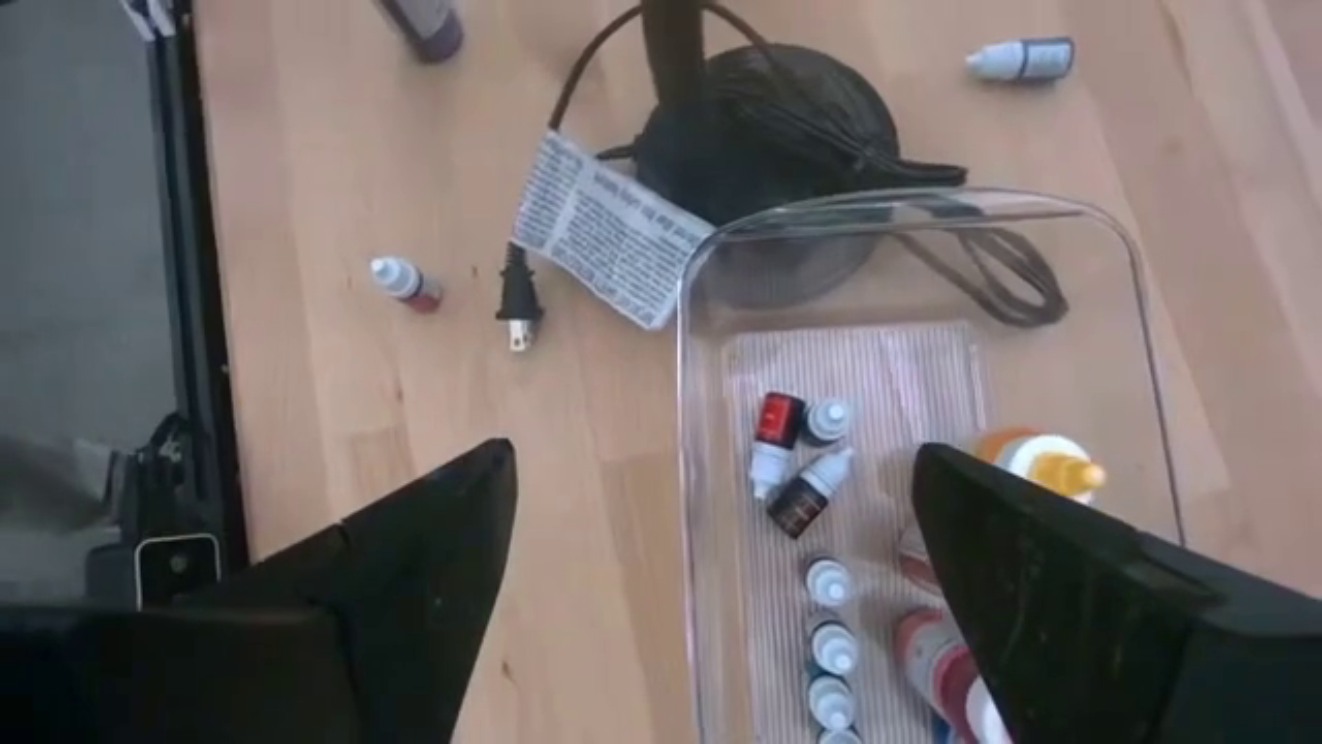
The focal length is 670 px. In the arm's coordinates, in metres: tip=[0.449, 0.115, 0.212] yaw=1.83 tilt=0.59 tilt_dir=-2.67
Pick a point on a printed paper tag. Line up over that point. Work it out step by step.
Printed paper tag: pixel (622, 238)
Spot straight below the gripper: (742, 506)
Offset right in the image ~ -0.051 m
Offset up in the image ~ 0.120 m
Image right, in the arm's axes = (cos(yaw), sin(yaw)) = (cos(1.83), sin(1.83)) = (-0.256, 0.967)
Image up, in the arm's axes = (-sin(yaw), cos(yaw)) = (-0.967, -0.256)
Move = offset right * image right + offset up * image up = -0.051 * (-0.256, 0.967) + 0.120 * (-0.967, -0.256) = (-0.103, -0.080) m
Goal = tip + move = (0.449, 0.115) + (-0.103, -0.080) = (0.346, 0.035) m
Distance to move = sqrt((-0.103)**2 + (-0.080)**2) = 0.130 m
Lined up before the move (within 0.02 m)? 0.130 >= 0.02, so no
